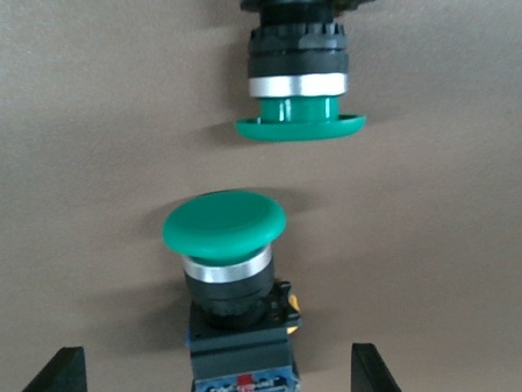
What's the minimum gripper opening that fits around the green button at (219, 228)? 3.9 cm
